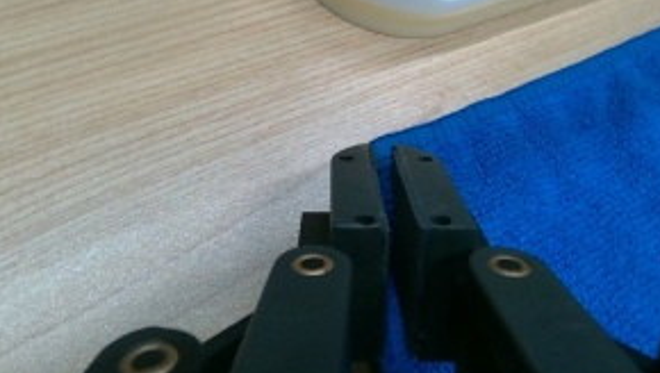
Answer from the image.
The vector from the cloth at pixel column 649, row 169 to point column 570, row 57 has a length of 4.4 centimeters.
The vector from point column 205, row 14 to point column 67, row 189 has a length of 6.1 centimeters.
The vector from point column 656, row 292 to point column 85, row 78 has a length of 14.4 centimeters.
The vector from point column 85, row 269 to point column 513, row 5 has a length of 14.3 centimeters.
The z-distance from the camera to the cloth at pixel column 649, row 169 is 13.6 centimeters.
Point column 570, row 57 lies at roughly 15.6 centimeters from the camera.
